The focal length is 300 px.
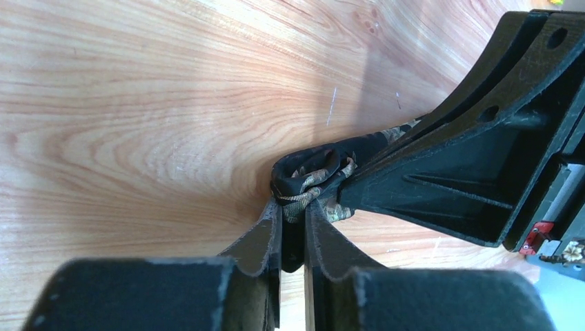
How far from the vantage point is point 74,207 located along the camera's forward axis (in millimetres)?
101

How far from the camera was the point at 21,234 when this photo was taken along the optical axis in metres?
0.09

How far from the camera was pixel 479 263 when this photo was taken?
1.243 feet

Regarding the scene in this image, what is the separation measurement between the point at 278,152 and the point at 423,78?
0.16 m

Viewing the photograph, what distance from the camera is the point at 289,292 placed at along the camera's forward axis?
17.1cm

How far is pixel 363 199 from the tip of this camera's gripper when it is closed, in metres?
0.04

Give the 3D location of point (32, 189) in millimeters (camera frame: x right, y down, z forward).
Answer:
(-84, 7, 93)

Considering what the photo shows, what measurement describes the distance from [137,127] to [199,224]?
0.05 metres

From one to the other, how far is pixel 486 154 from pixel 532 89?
0.118 ft

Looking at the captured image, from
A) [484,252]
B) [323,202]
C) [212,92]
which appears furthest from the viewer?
[484,252]

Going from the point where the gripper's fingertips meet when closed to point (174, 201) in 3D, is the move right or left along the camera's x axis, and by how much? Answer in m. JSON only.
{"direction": "left", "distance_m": 0.049}

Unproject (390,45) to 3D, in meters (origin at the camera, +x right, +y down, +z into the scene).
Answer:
(0.065, -0.087, 0.209)

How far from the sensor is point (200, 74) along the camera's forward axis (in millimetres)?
124

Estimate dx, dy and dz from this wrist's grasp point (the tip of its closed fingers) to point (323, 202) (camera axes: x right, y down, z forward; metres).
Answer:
(0.015, 0.000, 0.002)

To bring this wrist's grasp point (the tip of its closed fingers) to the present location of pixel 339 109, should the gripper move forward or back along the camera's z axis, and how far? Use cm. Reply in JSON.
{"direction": "forward", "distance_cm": 3.2}

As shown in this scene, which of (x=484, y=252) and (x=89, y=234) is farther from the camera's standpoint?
(x=484, y=252)

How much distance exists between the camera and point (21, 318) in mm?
95

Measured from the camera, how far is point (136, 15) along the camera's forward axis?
10.7 cm

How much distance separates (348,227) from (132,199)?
132 mm

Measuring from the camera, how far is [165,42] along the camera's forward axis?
114 mm

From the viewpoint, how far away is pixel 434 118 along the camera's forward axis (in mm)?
149

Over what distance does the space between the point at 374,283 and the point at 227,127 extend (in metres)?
0.11

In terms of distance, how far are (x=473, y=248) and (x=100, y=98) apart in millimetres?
399

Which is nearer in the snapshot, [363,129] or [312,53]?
[312,53]

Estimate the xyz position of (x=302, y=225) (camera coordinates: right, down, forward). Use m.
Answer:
(0.002, 0.025, 0.131)

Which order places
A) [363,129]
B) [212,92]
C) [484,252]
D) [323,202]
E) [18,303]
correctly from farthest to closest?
[484,252] > [363,129] > [323,202] > [212,92] > [18,303]

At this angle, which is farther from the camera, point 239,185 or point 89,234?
point 239,185
